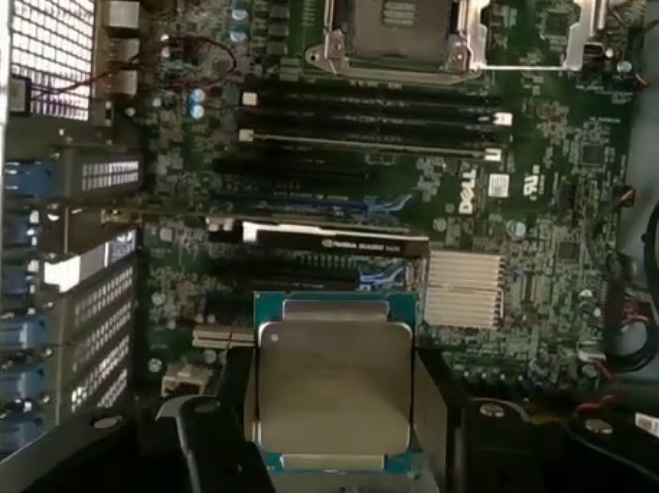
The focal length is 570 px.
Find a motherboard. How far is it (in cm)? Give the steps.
Position in the image: (378, 82)
Edges: (118, 115), (627, 135)
Apparent size = √((627 − 118)² + (135 − 115)²) = 509 px
True size ≈ 29.9 cm
Distance = focal length × true size / apparent size = 570 × 29.9 / 509 = 33.5 cm
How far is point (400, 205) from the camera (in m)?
0.336
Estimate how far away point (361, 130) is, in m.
0.333
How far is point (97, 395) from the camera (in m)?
0.289
